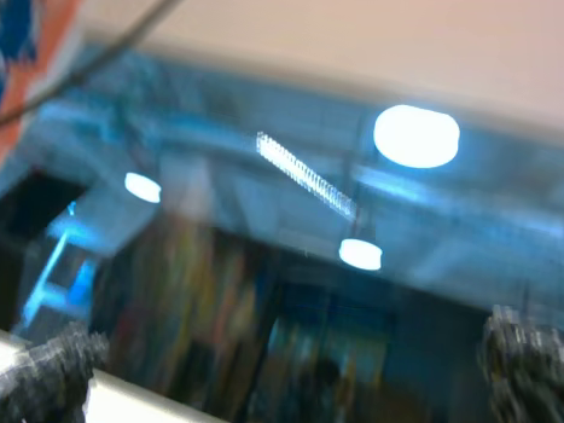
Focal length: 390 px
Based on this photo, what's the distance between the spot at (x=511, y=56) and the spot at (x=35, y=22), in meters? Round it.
~1.31 meters
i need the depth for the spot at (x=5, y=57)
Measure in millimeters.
~1006 millimeters
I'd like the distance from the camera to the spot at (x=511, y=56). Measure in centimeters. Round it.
~107 centimeters
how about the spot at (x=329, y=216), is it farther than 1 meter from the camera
yes
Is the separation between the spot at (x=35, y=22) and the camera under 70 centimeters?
no
